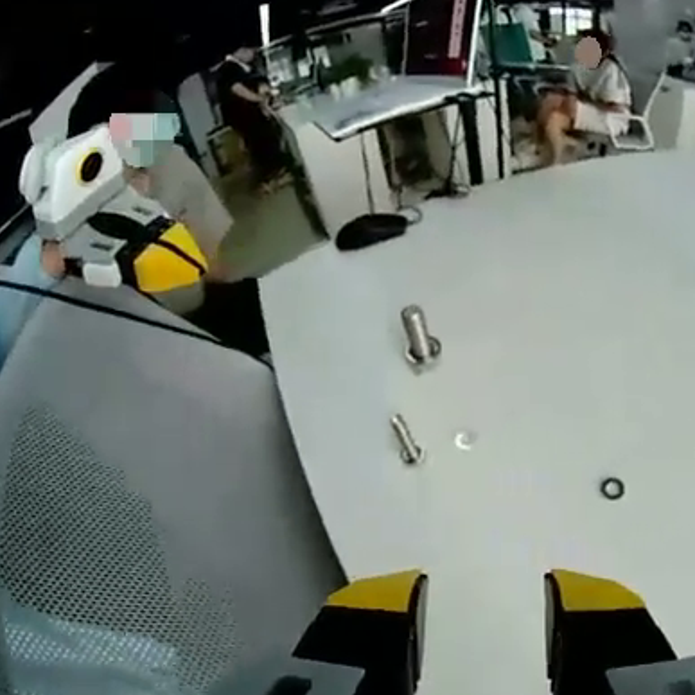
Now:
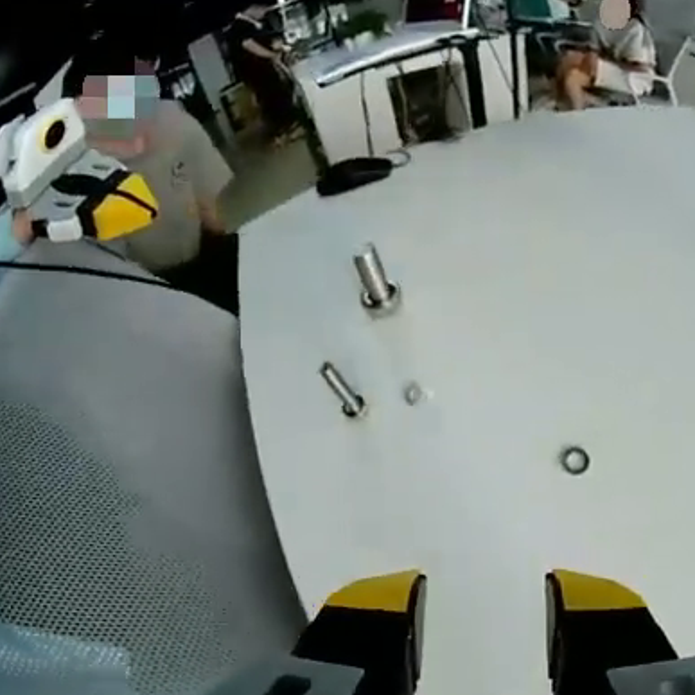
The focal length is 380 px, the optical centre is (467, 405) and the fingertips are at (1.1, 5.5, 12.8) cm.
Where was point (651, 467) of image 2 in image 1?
[673, 488]
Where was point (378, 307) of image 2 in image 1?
[421, 362]
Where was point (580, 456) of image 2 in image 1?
[616, 485]
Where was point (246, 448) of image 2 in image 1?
[300, 496]
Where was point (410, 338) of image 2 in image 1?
[454, 388]
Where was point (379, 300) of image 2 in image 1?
[423, 356]
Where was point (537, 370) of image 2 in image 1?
[571, 413]
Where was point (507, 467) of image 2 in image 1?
[555, 498]
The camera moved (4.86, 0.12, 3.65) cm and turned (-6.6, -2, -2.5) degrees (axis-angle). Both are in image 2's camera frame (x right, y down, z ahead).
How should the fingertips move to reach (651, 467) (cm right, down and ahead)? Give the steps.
Same point in image 1: (673, 488)
Lens distortion: too large to triangulate
Depth ~ 23.1 cm
Right of the camera ~ 12.3 cm
Down from the camera ~ 4.2 cm
From the fingertips = (right, down, depth) - fingertips = (12.3, 4.2, 23.1) - (1.1, 5.5, 12.8) = (11.2, -1.3, 10.3) cm
If I closed now, would that point be between the fingertips? no
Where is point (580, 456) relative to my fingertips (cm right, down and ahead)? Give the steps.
Same point in image 1: (616, 485)
Lens distortion: too large to triangulate
Depth ~ 24.2 cm
Right of the camera ~ 7.4 cm
Down from the camera ~ 3.4 cm
From the fingertips = (right, down, depth) - fingertips = (7.4, 3.4, 24.2) - (1.1, 5.5, 12.8) = (6.3, -2.1, 11.4) cm
If I closed now, would that point be between the fingertips? no
